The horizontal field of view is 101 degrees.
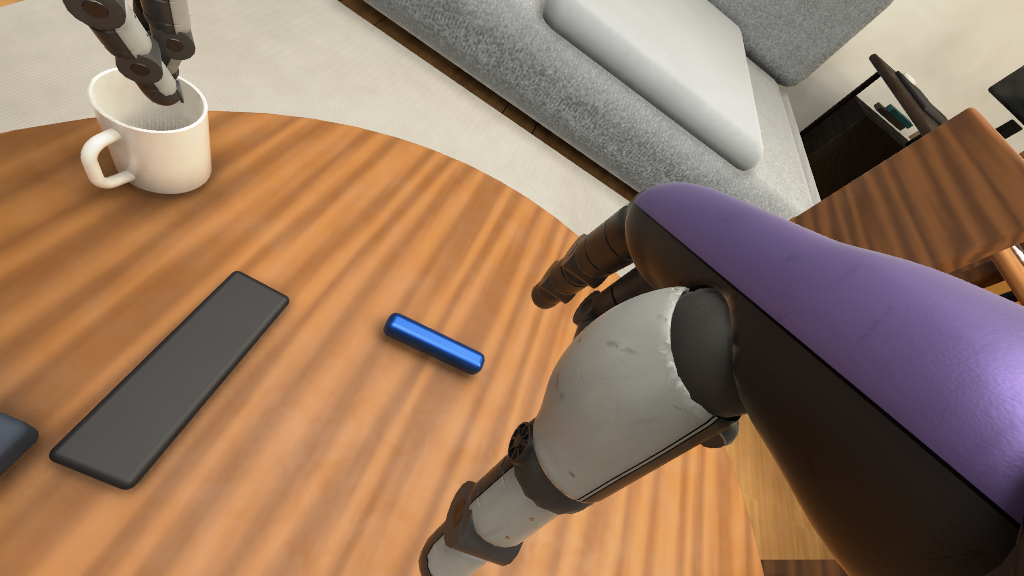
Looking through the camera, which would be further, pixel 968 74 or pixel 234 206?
pixel 968 74

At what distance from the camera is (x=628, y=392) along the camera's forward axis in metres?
0.127

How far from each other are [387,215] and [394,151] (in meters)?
0.131

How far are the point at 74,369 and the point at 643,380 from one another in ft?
1.572

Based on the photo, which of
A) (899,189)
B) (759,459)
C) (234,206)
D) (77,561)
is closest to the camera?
(77,561)

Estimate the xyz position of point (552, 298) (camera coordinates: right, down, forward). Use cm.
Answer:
(3.2, 0.8, 33.2)

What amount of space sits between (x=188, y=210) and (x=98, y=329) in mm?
153

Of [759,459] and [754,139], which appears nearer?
[759,459]

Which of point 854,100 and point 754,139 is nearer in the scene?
point 754,139

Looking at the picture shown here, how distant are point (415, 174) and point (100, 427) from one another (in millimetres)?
468

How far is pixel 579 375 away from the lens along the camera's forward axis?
0.139m

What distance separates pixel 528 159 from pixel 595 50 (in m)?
0.413

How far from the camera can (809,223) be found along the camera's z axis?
1209 mm

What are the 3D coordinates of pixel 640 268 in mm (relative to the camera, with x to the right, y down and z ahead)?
(56, -9, 184)

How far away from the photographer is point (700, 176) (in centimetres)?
154.6

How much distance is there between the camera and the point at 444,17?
139.3 cm

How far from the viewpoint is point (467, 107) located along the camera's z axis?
1.544 m

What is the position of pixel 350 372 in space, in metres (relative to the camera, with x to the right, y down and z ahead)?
(-0.179, 0.094, 0.466)

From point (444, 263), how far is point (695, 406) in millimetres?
508

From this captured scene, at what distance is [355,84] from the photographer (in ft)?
4.359

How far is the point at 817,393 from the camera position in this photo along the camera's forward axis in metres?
0.085

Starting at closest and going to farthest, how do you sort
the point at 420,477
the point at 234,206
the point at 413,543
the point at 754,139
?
the point at 413,543 < the point at 420,477 < the point at 234,206 < the point at 754,139

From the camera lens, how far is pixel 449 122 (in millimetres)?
1453
